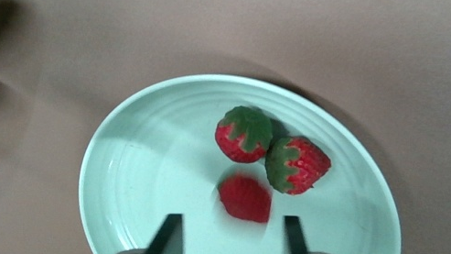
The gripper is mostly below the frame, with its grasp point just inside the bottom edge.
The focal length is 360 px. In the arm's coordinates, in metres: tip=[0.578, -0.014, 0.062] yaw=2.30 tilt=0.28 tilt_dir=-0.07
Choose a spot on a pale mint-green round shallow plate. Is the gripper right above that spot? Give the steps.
Pale mint-green round shallow plate: at (155, 163)
Going straight down, the gripper lands at: (253, 195)
Offset right in the picture ≈ -0.070 m
Offset up in the picture ≈ 0.009 m
Picture right, in the arm's axes = (cos(yaw), sin(yaw)) = (cos(2.30), sin(2.30)) = (-0.666, 0.746)
Picture up, in the arm's axes = (-sin(yaw), cos(yaw)) = (-0.746, -0.666)
Move = offset right × picture right + offset up × picture up = -0.070 × (-0.666, 0.746) + 0.009 × (-0.746, -0.666) = (0.040, -0.058) m
New position = tip + move = (0.578, -0.014) + (0.040, -0.058) = (0.618, -0.072) m
Length of the move = √(0.040² + (-0.058)²) = 0.070 m
Lined up (within 0.02 m)? 0.070 ≥ 0.02, so no
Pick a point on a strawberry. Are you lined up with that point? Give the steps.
Strawberry: at (297, 163)
Going straight down, the gripper lands at: (253, 195)
Offset right in the picture ≈ 0.027 m
Offset up in the picture ≈ 0.028 m
Picture right, in the arm's axes = (cos(yaw), sin(yaw)) = (cos(2.30), sin(2.30)) = (-0.666, 0.746)
Picture up, in the arm's axes = (-sin(yaw), cos(yaw)) = (-0.746, -0.666)
Move = offset right × picture right + offset up × picture up = 0.027 × (-0.666, 0.746) + 0.028 × (-0.746, -0.666) = (-0.039, 0.001) m
New position = tip + move = (0.578, -0.014) + (-0.039, 0.001) = (0.539, -0.013) m
Length of the move = √((-0.039)² + 0.001²) = 0.039 m
Lined up (within 0.02 m)? 0.039 ≥ 0.02, so no
